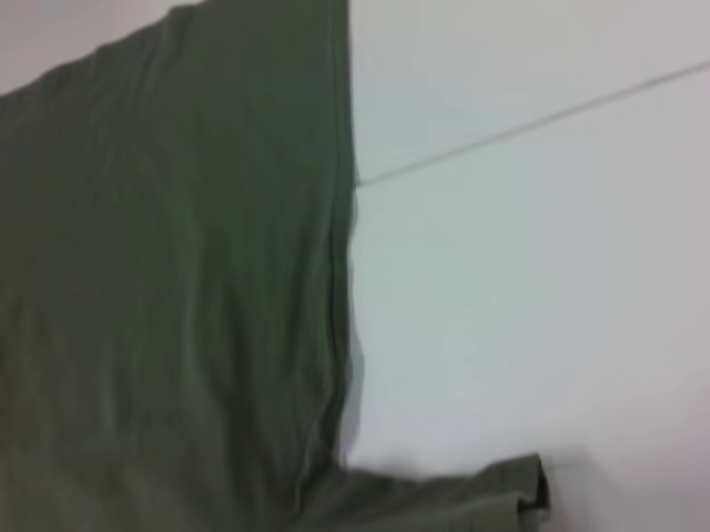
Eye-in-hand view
### What's the distance from my viewpoint to the spot at pixel x=234, y=162?
45.1 centimetres

### If I'm looking through this camera, how far away is the spot at pixel x=422, y=65?
41.7 centimetres

### What distance separates the spot at pixel x=263, y=381 from the camera?
34.1 centimetres

### Is the spot at pixel x=607, y=57 out past 19 centimetres from the camera? Reply YES or NO.
YES

### the spot at pixel x=566, y=256 vs the spot at pixel x=479, y=130, which is further away
the spot at pixel x=479, y=130

### Where along the depth axis is the spot at pixel x=203, y=248, counting from the camera?
41.9 centimetres

### Find the distance between the spot at pixel x=422, y=65 and the spot at pixel x=566, y=256.
17.4 centimetres

